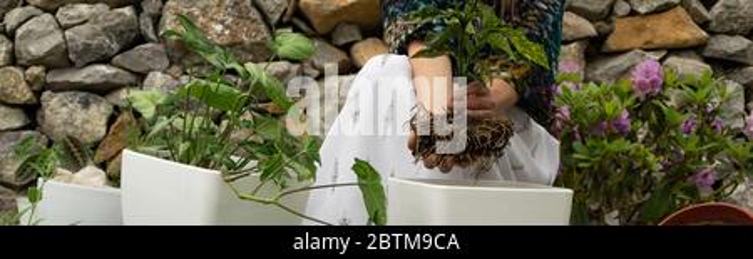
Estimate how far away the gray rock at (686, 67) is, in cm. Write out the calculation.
Edges: (662, 62), (710, 70)
Real size ≈ 10.9 cm
Apparent size = √((710 − 662)² + (70 − 62)²) = 49 px
Focal length ≈ 930 px
Depth = focal length × real size / apparent size = 930 × 10.9 / 49 = 206.9 cm
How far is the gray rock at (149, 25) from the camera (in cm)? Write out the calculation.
Edges: (144, 12), (150, 42)
Real size ≈ 6.9 cm
Apparent size = √((150 − 144)² + (42 − 12)²) = 31 px
Depth = focal length × real size / apparent size = 930 × 6.9 / 31 = 207.0 cm
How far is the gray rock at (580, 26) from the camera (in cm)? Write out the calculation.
Edges: (562, 33), (598, 33)
Real size ≈ 8.2 cm
Apparent size = 598 − 562 = 36 px
Depth = focal length × real size / apparent size = 930 × 8.2 / 36 = 211.8 cm
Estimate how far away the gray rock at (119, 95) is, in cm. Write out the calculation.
Edges: (107, 100), (137, 88)
Real size ≈ 7.3 cm
Apparent size = √((137 − 107)² + (100 − 88)²) = 32 px
Depth = focal length × real size / apparent size = 930 × 7.3 / 32 = 212.2 cm
